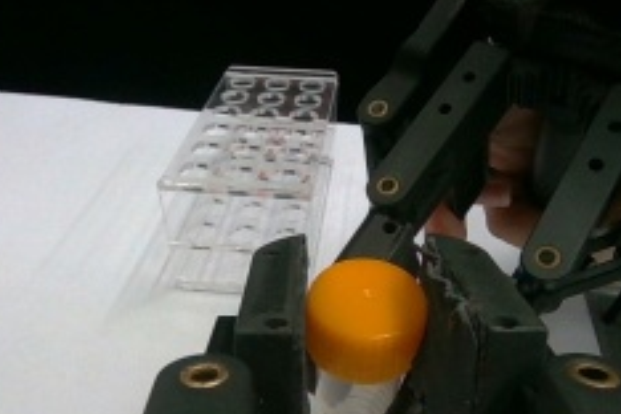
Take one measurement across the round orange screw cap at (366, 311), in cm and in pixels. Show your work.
Physical size ≈ 2.2 cm
Edges: (366, 261), (366, 383)
Size in the image = 383 - 261 = 122 px
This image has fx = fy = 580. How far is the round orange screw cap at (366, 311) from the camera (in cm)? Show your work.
Distance from the camera = focal length · physical size / size in the image = 580 · 2.2 / 122 = 10.5 cm
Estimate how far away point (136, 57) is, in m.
1.059
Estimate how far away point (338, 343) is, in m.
0.097
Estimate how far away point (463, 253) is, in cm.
9.4
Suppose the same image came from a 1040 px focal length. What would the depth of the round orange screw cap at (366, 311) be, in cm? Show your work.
Distance from the camera = focal length · physical size / size in the image = 1040 · 2.2 / 122 = 18.8 cm
